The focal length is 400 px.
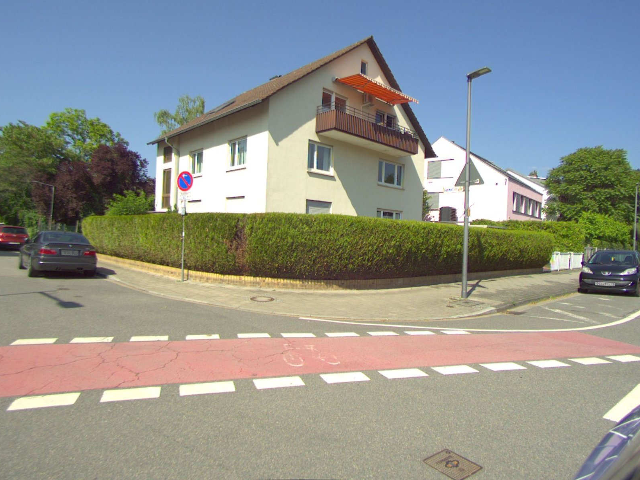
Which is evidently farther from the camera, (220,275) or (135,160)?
(135,160)

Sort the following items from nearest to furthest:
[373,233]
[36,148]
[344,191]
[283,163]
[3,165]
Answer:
[373,233], [283,163], [344,191], [3,165], [36,148]

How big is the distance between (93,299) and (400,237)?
7.63 m

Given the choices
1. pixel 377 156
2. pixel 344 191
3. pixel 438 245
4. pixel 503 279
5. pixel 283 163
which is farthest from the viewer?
pixel 377 156

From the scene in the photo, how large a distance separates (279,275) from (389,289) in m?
3.11

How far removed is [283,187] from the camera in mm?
17912

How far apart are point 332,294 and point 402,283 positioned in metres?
2.99

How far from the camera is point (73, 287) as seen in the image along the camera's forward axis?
31.3ft

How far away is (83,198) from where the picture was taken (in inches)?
1404

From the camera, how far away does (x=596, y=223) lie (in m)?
29.8

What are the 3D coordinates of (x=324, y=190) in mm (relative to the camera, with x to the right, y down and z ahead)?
(193, -2367, 19673)

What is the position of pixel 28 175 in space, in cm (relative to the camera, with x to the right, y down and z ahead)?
(-2670, -570, 3519)

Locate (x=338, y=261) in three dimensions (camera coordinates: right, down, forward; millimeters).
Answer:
(479, 543, 10333)

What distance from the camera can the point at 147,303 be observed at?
7.84 metres

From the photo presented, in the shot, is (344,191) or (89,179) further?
(89,179)

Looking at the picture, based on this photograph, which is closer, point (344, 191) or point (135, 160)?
point (344, 191)

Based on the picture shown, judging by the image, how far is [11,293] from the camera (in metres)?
8.17

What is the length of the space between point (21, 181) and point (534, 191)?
1855 inches

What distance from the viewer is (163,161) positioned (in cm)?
2494

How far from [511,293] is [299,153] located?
10737mm

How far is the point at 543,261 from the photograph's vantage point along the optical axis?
64.6 ft

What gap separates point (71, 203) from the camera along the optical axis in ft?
111

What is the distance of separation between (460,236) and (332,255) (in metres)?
5.35
